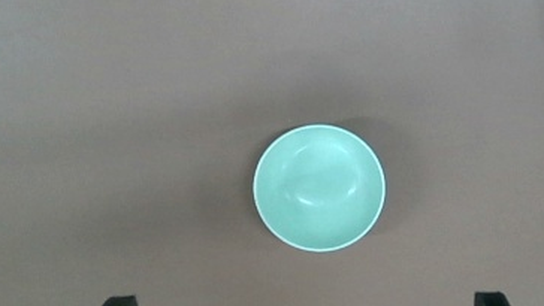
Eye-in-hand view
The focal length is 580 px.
**Question:** Set the gripper width for the green bowl: how wide is it? Measure in mm. Reply in plain English.
**Answer:** The true width of the green bowl is 135 mm.

